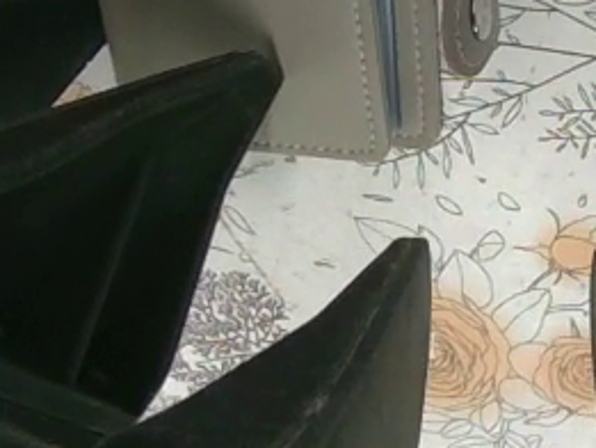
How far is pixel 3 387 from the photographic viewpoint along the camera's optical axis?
17.6 cm

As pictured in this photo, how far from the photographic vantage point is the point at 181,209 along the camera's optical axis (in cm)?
21.2

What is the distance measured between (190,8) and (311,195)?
59 millimetres

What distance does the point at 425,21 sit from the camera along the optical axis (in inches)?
8.51

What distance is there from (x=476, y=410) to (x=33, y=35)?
0.486 ft

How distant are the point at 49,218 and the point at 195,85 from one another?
39mm

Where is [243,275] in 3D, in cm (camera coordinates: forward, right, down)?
(28.5, -1.4, 1.4)

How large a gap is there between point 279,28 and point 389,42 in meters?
0.024

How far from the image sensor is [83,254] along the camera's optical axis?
0.639 feet

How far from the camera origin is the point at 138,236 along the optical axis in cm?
20.6

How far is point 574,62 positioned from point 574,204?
36mm

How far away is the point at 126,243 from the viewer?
0.199 m

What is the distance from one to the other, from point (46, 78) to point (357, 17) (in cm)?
8.0

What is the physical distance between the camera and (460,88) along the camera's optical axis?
22.6cm

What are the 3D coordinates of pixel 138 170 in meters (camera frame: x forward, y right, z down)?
(0.197, -0.029, -0.011)

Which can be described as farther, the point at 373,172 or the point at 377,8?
the point at 373,172

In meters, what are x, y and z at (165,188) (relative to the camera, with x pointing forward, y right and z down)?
(0.206, -0.025, -0.007)

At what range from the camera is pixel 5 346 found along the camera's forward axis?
0.605 feet

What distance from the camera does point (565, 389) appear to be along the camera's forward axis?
0.258 m
